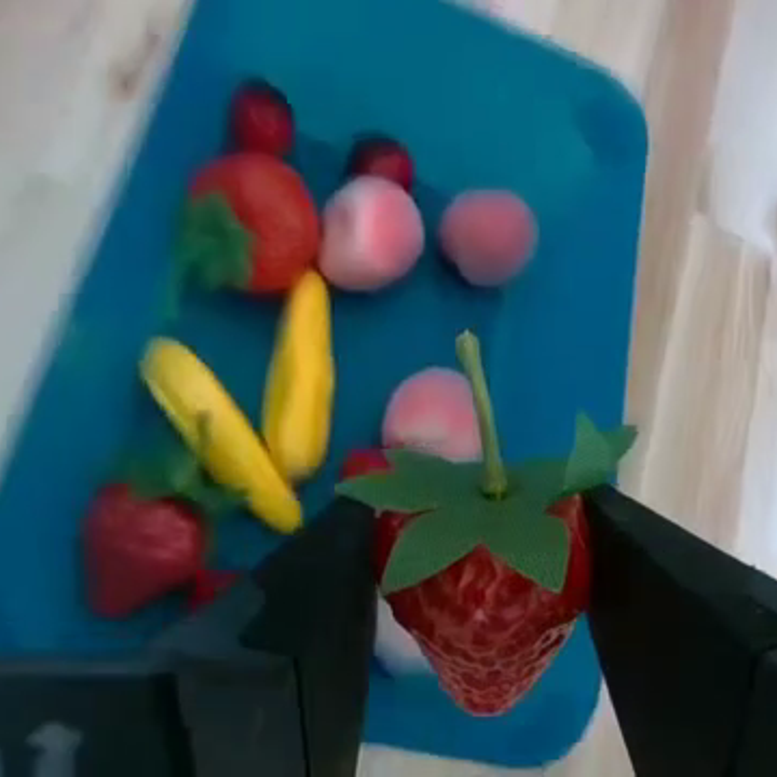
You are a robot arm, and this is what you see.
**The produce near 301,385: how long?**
62 mm.

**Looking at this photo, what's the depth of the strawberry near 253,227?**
188 mm.

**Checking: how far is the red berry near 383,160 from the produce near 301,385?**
79 mm.

